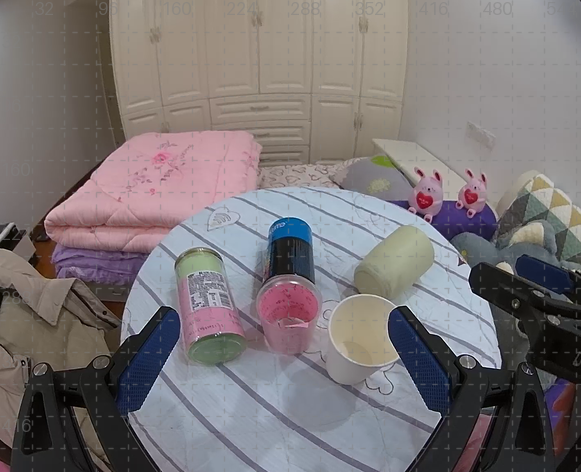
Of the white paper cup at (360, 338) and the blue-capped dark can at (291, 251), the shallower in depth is the white paper cup.
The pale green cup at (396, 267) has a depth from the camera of 29cm.
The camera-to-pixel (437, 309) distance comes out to 30cm.
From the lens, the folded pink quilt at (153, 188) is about 88cm away.
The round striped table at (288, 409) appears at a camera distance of 21cm.
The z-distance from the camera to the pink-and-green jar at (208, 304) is 24cm.
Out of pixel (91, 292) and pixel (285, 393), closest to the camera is pixel (285, 393).
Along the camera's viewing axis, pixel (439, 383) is 6cm out.
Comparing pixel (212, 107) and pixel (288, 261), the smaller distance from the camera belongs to pixel (288, 261).
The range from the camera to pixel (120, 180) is 93cm.
